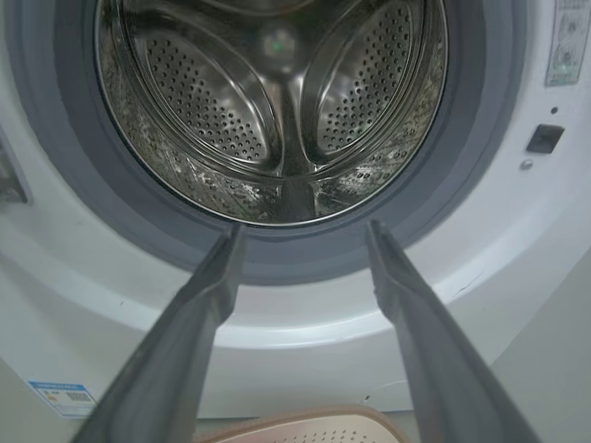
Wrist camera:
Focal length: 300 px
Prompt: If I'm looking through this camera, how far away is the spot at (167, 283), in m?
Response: About 0.310 m

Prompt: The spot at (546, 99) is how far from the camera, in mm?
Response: About 202 mm

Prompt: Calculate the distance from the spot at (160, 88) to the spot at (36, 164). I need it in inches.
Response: About 16.2 in

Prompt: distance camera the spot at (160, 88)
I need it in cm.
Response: About 57.8 cm

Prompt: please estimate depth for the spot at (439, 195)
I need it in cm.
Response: About 25.2 cm

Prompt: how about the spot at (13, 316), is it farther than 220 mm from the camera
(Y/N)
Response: Y

